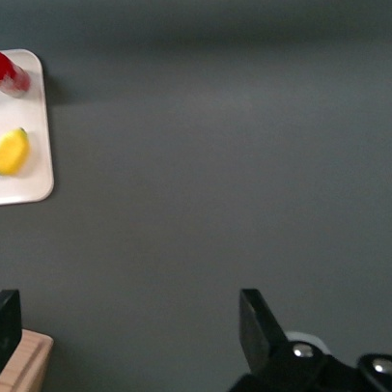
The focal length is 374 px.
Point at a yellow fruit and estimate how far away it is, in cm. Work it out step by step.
Pixel: (11, 152)
Endpoints: (0, 175), (23, 129)
Span in the image = √((23 − 0)² + (175 − 129)²) = 51 px
Real span ≈ 8.7 cm
Distance from the camera = focal length × real span ÷ span in the image = 374 × 8.7 ÷ 51 = 63.8 cm
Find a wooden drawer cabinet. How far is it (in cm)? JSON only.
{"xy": [32, 359], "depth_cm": 55.7}
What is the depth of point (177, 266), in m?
0.67
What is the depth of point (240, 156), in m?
0.68
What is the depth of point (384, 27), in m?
0.69
